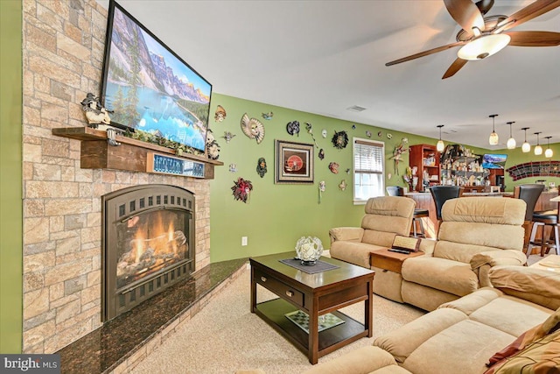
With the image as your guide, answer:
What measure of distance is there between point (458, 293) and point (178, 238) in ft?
8.99

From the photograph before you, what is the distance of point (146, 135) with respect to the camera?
2.30m

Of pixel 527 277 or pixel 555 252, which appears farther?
pixel 555 252

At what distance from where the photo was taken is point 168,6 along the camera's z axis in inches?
80.7

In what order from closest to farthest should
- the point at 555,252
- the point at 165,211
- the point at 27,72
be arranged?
the point at 27,72 < the point at 165,211 < the point at 555,252

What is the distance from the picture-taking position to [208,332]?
2.25 m

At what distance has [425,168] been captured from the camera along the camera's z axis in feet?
22.6

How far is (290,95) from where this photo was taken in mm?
3912

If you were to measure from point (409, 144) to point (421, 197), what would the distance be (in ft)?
6.09

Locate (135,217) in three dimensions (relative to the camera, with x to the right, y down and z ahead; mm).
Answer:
(-1252, 265, 2332)

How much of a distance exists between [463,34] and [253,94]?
8.26 ft

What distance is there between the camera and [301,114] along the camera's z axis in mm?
4723

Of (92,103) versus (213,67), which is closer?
(92,103)

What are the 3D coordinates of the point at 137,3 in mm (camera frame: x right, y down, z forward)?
(-1073, -1380, 2035)

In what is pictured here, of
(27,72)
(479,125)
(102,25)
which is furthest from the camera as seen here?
(479,125)

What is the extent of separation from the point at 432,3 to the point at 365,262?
8.21 feet

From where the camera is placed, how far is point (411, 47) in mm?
2598

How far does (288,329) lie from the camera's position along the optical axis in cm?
219

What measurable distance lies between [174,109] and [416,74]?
279 cm

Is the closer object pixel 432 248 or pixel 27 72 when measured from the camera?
pixel 27 72

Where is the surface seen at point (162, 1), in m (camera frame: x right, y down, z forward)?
(-0.87, -1.37, 1.99)

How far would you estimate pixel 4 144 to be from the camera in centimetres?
146

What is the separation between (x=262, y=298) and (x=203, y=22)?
274 centimetres
